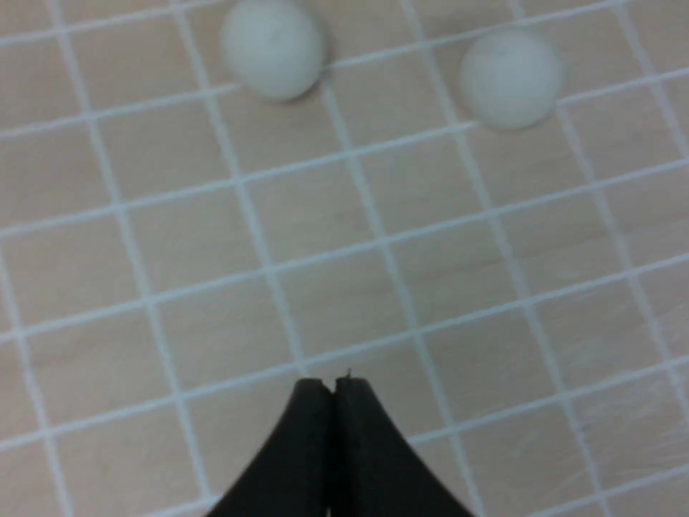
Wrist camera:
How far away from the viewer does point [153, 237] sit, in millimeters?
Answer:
245
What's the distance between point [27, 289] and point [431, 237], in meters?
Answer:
0.16
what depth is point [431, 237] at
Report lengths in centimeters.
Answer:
26
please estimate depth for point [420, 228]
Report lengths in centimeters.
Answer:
26
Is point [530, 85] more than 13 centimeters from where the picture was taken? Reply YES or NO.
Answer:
YES
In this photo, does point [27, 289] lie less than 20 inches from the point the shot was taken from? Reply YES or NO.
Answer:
YES
